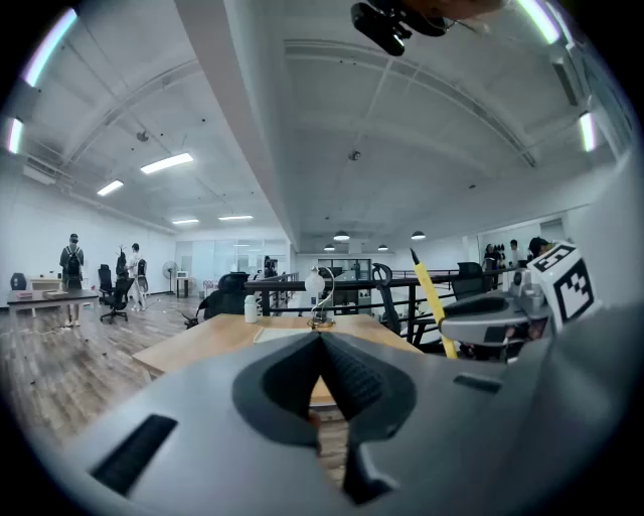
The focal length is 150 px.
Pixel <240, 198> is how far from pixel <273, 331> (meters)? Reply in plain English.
Just about 5.11 m.
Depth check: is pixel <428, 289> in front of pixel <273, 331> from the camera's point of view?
Yes.
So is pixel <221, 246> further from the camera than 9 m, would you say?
No.
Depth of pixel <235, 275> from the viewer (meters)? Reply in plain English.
1.26 m.
